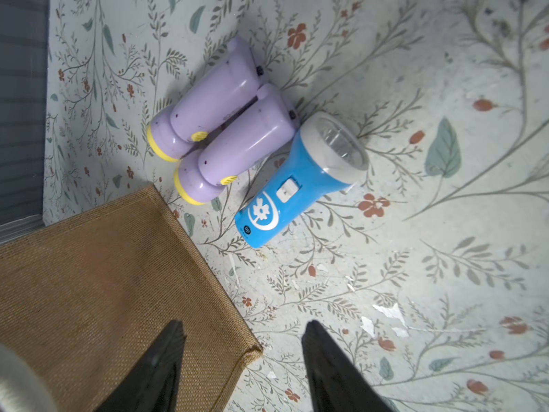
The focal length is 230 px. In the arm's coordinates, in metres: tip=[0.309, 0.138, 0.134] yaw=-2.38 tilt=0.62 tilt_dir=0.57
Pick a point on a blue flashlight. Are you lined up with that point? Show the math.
Blue flashlight: at (302, 178)
Going straight down, the gripper lands at: (333, 223)
Error right in the image ≈ -0.014 m
Error up in the image ≈ 0.041 m
Image right, in the arm's axes = (cos(yaw), sin(yaw)) = (cos(-2.38), sin(-2.38)) = (-0.724, -0.690)
Image up, in the arm's axes = (-sin(yaw), cos(yaw)) = (0.690, -0.724)
Move = error right × image right + error up × image up = -0.014 × (-0.724, -0.690) + 0.041 × (0.690, -0.724) = (0.038, -0.020) m
Target = tip + move = (0.309, 0.138) + (0.038, -0.020) = (0.347, 0.118) m
Distance to move = √(0.038² + (-0.020)²) = 0.043 m
Lined up (within 0.02 m)? 0.043 ≥ 0.02, so no
